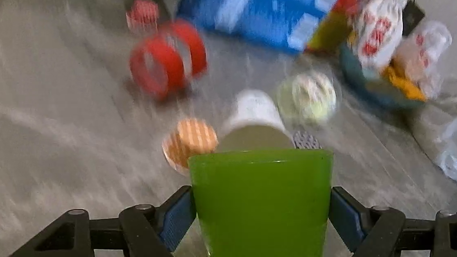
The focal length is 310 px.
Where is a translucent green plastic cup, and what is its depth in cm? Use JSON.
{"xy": [262, 204], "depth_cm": 12.2}
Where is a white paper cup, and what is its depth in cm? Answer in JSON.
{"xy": [255, 125], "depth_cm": 24.8}
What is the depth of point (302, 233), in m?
0.12
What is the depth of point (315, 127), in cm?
43.3
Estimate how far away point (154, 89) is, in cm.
30.0
